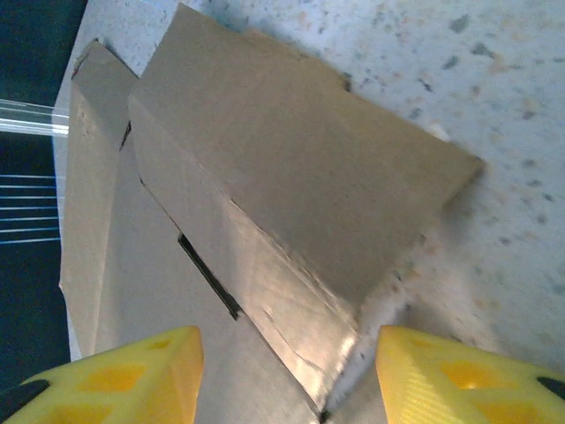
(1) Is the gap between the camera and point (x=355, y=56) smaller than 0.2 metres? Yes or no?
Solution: yes
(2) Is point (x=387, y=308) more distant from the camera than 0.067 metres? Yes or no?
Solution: yes
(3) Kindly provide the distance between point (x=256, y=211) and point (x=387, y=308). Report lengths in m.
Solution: 0.052
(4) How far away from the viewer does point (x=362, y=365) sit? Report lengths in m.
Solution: 0.110
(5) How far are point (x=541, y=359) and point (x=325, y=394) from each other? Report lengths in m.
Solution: 0.070
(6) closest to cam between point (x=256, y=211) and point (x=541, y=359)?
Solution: point (x=541, y=359)
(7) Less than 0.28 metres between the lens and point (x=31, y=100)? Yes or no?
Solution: no
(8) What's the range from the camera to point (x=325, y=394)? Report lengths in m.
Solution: 0.121
